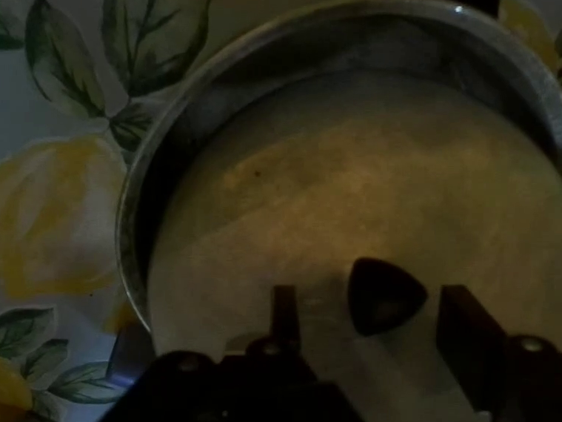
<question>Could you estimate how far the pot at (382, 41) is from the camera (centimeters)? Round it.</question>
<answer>17 centimeters.</answer>
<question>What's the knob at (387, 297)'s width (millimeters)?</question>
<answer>About 23 millimeters across.</answer>
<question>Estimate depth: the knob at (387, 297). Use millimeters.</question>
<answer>About 161 millimeters from the camera.</answer>
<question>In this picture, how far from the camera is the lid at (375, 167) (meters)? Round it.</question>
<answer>The camera is 0.17 meters from the lid at (375, 167).</answer>
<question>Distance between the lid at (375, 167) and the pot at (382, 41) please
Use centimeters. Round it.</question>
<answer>The distance is about 4 centimeters.</answer>
